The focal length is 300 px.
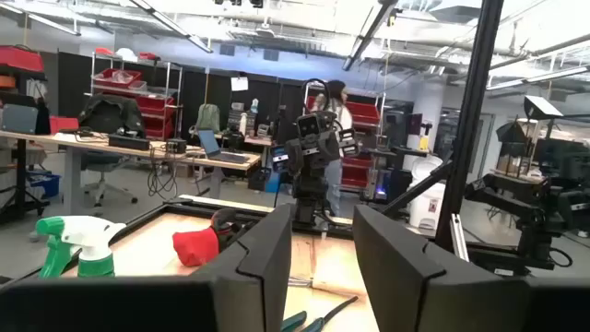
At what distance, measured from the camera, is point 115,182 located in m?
3.94

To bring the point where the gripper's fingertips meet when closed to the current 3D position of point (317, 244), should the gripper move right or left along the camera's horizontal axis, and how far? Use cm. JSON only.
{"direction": "right", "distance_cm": 3.8}

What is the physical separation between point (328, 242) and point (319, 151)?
0.27 metres

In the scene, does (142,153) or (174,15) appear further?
(174,15)

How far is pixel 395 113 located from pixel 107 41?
489.3cm

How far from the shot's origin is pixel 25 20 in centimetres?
433.6

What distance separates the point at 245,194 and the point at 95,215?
1.55 meters

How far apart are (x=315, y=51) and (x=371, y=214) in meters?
5.31

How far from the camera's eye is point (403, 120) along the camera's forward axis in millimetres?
4685

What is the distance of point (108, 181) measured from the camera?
154.08 inches

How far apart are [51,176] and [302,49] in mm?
3926

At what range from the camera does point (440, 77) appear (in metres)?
4.79

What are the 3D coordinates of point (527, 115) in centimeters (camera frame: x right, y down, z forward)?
(332.8, -77.0, 426.6)

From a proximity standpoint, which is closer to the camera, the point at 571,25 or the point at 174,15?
the point at 571,25

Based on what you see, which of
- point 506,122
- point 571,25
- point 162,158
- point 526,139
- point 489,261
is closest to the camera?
point 489,261

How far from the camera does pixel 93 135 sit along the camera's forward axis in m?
2.46

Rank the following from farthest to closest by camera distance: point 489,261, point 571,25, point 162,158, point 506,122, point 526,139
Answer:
point 506,122
point 526,139
point 571,25
point 162,158
point 489,261

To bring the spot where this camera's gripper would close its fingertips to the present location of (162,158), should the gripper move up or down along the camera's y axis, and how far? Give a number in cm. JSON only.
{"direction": "up", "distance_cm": 9.7}

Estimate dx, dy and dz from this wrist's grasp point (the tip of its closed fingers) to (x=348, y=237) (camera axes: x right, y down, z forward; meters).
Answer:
(0.125, 0.160, 0.674)

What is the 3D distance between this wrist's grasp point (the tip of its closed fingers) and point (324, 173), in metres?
0.64

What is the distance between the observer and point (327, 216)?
0.83 metres

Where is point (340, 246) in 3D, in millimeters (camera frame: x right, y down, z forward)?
(104, 188, 722)

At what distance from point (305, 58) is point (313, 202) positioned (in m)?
4.72

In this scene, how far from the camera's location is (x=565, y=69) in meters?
4.12

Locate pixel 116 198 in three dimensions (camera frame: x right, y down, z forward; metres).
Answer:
(-2.119, 0.348, 3.472)

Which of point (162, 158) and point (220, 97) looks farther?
point (220, 97)

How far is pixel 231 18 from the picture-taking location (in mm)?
4414
